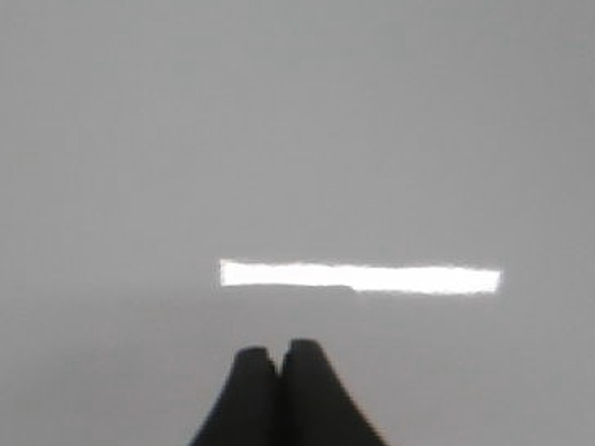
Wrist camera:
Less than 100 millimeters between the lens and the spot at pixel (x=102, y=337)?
Nope.

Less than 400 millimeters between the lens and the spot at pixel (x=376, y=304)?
Yep.

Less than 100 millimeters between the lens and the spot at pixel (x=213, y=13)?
Nope.

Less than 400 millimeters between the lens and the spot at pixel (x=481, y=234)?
Yep.

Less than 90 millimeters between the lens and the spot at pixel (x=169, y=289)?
Nope.

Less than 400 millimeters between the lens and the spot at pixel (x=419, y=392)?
Yep.

